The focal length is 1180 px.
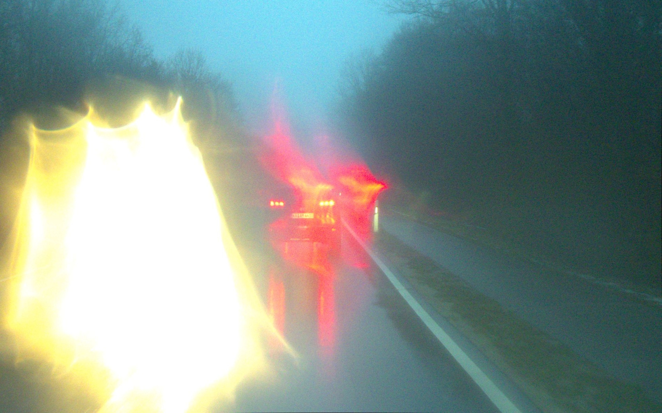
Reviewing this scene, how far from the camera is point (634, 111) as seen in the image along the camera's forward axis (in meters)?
35.1

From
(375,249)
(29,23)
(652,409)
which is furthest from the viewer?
(29,23)

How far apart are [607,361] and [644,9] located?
18064mm

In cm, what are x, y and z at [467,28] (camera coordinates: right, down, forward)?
(574, -714, 4886)

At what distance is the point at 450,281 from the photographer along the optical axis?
20.4m

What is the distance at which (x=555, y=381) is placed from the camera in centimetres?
962

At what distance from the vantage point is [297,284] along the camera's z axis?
83.4 feet

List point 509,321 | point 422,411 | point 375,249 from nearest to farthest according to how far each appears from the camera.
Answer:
point 422,411 < point 509,321 < point 375,249

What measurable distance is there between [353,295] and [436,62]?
23841mm

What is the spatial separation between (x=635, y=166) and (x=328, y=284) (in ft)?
45.0

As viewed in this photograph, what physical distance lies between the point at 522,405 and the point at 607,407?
930 mm

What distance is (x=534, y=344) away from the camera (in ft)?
39.5

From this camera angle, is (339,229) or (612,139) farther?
(612,139)

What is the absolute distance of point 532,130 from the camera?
159 ft

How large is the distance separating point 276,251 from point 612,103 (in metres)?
14.2

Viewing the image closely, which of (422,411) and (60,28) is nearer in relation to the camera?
(422,411)

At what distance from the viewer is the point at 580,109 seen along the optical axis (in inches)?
1549

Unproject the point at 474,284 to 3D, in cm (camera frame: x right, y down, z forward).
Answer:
(227, 128, 1847)

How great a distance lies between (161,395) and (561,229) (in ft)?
115

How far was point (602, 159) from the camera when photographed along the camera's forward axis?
38871 millimetres

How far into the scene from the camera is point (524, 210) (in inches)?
1899

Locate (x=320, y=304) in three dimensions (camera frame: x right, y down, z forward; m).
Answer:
(-0.17, 2.19, 25.40)

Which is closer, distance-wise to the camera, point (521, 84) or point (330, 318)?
point (330, 318)
